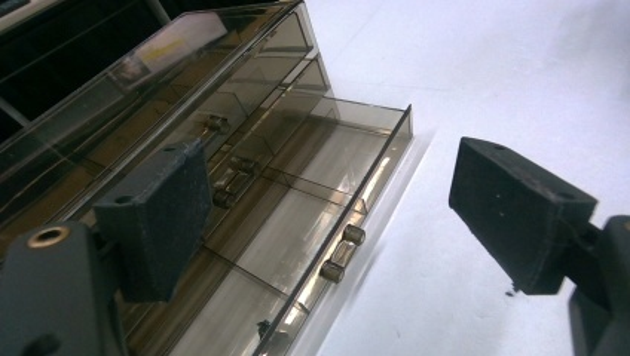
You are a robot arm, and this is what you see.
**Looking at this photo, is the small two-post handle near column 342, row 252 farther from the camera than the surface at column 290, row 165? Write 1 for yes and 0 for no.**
0

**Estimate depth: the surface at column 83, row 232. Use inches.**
2.6 inches.

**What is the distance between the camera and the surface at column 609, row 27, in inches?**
10.2 inches.

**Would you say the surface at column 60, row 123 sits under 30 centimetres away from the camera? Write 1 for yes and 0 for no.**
1

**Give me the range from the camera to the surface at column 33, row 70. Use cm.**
110.3 centimetres.

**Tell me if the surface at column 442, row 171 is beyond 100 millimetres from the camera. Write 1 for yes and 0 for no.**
1

